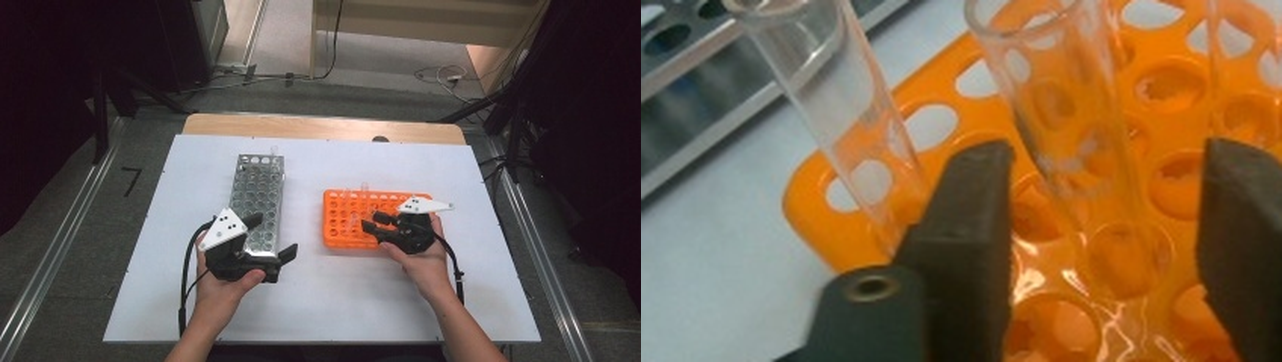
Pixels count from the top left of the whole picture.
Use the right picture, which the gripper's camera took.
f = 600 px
Q1. camera to the point at <1269, 158> distance pls
Round it.
A1. Its depth is about 9cm.

Q2. How far is the point at <1186, 130> from the point at <905, 255>? Round it.
A2. Around 8cm.

Q3. How far away does the point at <932, 335> sit from the point where this was shot? Round it.
A3. 8cm or so.

Q4. What is the distance between the camera and the point at <766, 39>? Round it.
A4. Around 9cm.

Q5. Please report the distance between the lens and the point at <905, 255>. Round it.
A5. About 8cm from the camera.

Q6. Answer this for the image: the point at <1186, 130> closer to the camera than the point at <708, 205>?
A6. Yep.

Q7. Range to the point at <1278, 247>? Round it.
A7. The camera is 7cm from the point at <1278, 247>.

Q8. Not the pixel distance, the real one: how far is the point at <766, 39> from the point at <932, 335>? Round it.
A8. I get 5cm.

